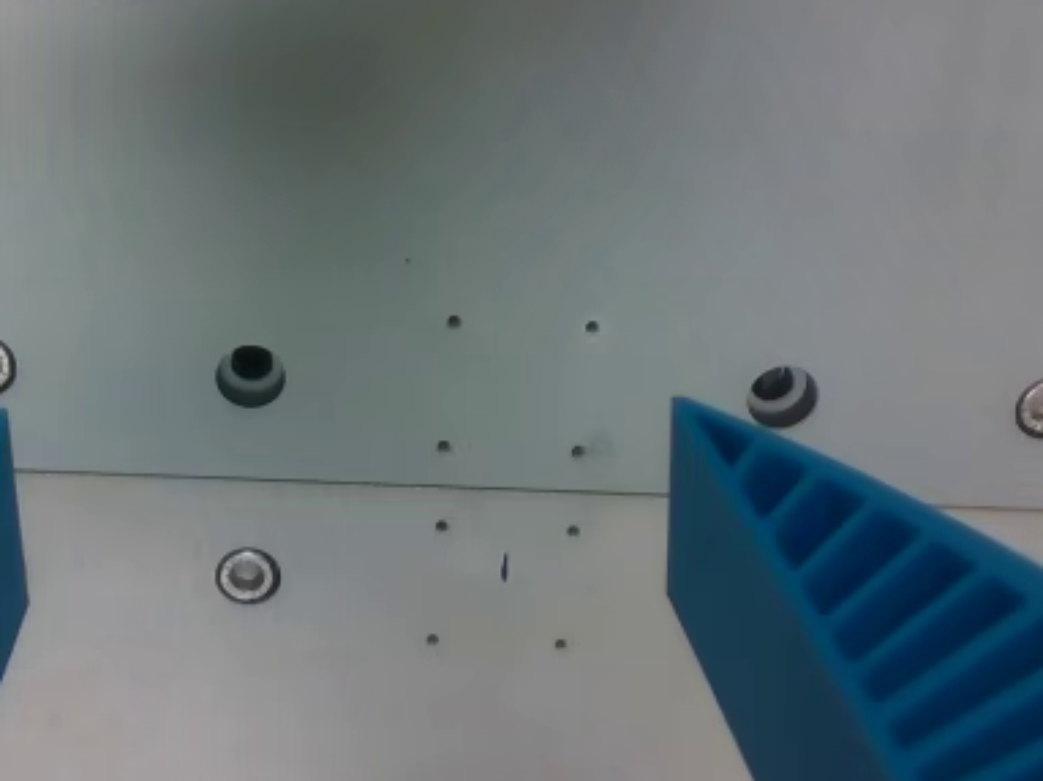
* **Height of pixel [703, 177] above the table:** 0.0in.
